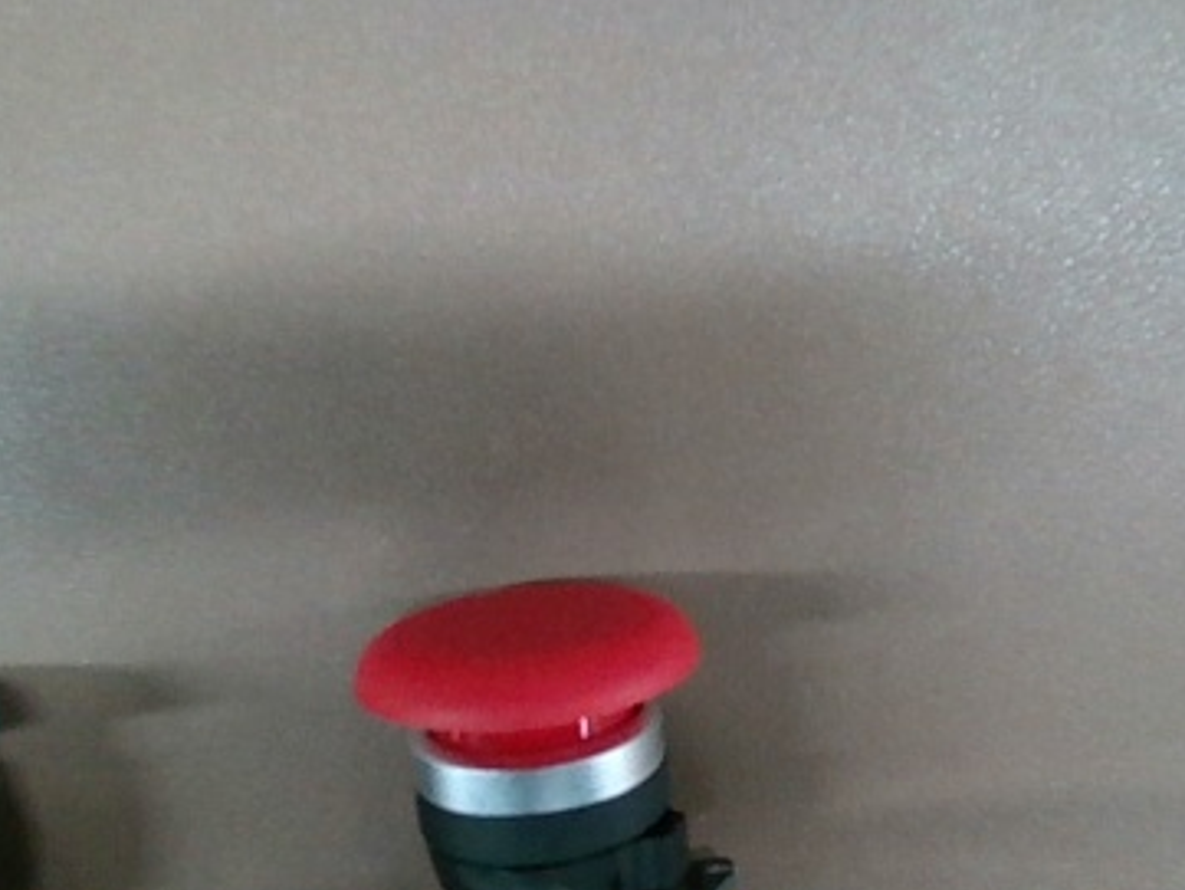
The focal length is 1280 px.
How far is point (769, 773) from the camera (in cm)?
16.8
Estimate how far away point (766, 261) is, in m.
0.154
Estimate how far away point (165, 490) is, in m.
0.163
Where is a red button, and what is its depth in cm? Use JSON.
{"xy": [533, 671], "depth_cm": 14.4}
